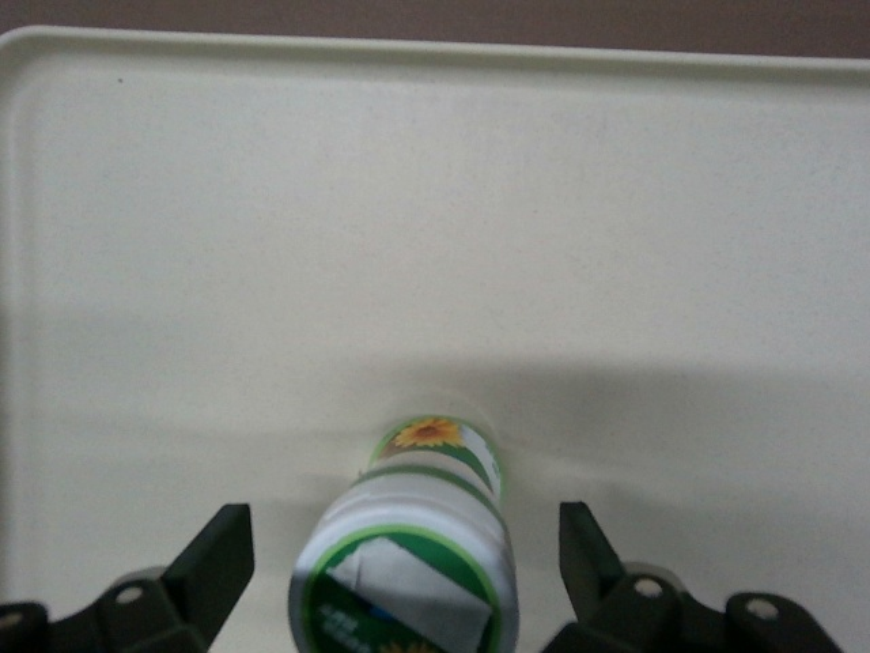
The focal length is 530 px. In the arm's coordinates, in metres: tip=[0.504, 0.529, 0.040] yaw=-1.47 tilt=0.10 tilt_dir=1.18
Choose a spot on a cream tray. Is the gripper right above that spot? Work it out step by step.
Cream tray: at (204, 204)
Spot straight below the gripper: (408, 507)
Error right in the image ≈ -0.085 m
Error up in the image ≈ 0.098 m
Image right, in the arm's axes = (cos(yaw), sin(yaw)) = (cos(-1.47), sin(-1.47)) = (0.101, -0.995)
Image up, in the arm's axes = (-sin(yaw), cos(yaw)) = (0.995, 0.101)
Move = error right × image right + error up × image up = -0.085 × (0.101, -0.995) + 0.098 × (0.995, 0.101) = (0.089, 0.094) m
New position = tip + move = (0.504, 0.529) + (0.089, 0.094) = (0.593, 0.623) m
Distance to move = √(0.089² + 0.094²) = 0.129 m
Lined up (within 0.02 m)? 0.129 ≥ 0.02, so no
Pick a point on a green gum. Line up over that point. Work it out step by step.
Green gum: at (424, 544)
Spot straight below the gripper: (408, 507)
Error right in the image ≈ 0.009 m
Error up in the image ≈ 0.007 m (measured parallel to the ground, though from here the point appears below the landing spot)
Image right, in the arm's axes = (cos(yaw), sin(yaw)) = (cos(-1.47), sin(-1.47)) = (0.101, -0.995)
Image up, in the arm's axes = (-sin(yaw), cos(yaw)) = (0.995, 0.101)
Move = error right × image right + error up × image up = 0.009 × (0.101, -0.995) + 0.007 × (0.995, 0.101) = (0.008, -0.008) m
New position = tip + move = (0.504, 0.529) + (0.008, -0.008) = (0.512, 0.521) m
Distance to move = √(0.008² + (-0.008)²) = 0.011 m
Lined up before the move (within 0.02 m)? 0.011 < 0.02, so yes
